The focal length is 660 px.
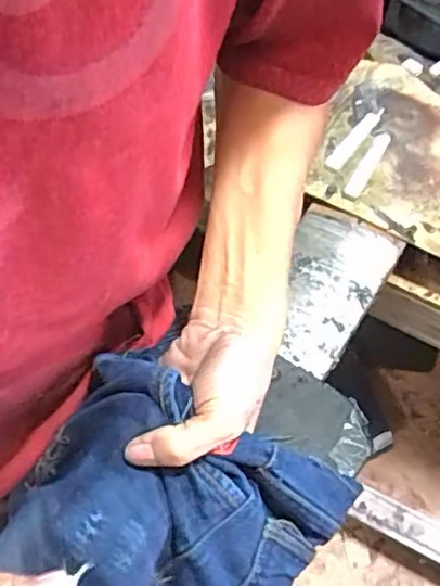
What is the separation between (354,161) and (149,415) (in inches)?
14.33

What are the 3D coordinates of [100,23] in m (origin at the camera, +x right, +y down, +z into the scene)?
(-0.046, -0.104, 0.261)

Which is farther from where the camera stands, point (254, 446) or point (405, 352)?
point (405, 352)

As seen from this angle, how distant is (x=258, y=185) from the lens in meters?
0.430

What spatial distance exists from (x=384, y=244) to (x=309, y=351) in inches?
5.18

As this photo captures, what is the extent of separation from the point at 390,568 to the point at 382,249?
3.001ft

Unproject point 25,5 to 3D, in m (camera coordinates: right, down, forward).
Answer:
(-0.069, -0.102, 0.239)

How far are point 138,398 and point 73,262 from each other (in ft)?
0.300

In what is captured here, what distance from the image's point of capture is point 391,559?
128.3cm

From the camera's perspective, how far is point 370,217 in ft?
2.000

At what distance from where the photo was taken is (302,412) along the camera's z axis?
525mm

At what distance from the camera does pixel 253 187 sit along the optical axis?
43.1 cm

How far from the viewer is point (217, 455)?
14.88 inches

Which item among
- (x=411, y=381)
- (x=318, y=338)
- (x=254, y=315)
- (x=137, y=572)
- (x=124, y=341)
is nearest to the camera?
(x=137, y=572)

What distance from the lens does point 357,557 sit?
51.00 inches

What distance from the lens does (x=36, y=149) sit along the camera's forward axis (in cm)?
29.1

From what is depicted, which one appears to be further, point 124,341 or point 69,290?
point 124,341

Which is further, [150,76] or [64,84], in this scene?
[150,76]

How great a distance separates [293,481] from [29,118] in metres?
0.254

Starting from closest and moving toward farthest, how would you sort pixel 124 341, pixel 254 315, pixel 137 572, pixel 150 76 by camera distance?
pixel 150 76 < pixel 137 572 < pixel 254 315 < pixel 124 341

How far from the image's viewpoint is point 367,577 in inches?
50.23

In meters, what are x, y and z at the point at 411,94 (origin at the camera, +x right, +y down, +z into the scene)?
(0.199, -0.205, 0.687)

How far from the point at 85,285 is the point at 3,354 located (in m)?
0.062
